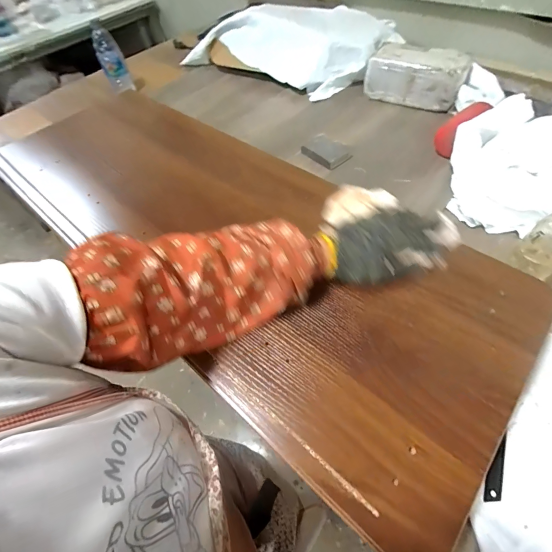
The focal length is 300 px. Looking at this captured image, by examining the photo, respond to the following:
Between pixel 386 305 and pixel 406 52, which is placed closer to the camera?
pixel 386 305

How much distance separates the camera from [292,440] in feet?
0.991

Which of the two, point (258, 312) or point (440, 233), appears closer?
point (258, 312)

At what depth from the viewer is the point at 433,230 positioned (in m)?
0.402

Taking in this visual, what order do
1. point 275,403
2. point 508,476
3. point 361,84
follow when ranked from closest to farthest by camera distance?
1. point 275,403
2. point 508,476
3. point 361,84

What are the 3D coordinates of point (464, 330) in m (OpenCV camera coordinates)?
(0.216, 0.063, 0.349)

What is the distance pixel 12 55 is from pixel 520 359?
1.891 m

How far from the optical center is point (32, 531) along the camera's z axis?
14.8 cm

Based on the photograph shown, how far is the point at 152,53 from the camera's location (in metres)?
1.118

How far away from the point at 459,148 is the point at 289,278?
523 millimetres

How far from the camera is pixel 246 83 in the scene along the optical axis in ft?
3.150

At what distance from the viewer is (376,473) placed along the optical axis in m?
0.270

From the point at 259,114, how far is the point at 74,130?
0.493m

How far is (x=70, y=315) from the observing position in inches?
8.71

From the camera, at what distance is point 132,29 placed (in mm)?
1608

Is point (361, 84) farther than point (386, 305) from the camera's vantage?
Yes

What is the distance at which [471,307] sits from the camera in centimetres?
36.4

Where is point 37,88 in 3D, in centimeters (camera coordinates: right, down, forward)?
(-120.6, -94.7, 154.0)

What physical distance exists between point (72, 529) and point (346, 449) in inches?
8.50

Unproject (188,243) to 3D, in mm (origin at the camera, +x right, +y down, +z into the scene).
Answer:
(-90, -33, 312)

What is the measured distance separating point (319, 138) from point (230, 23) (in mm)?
535

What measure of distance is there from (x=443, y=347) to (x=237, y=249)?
252 mm

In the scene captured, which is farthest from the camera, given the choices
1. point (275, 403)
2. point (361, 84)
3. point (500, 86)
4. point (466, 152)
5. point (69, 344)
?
point (361, 84)
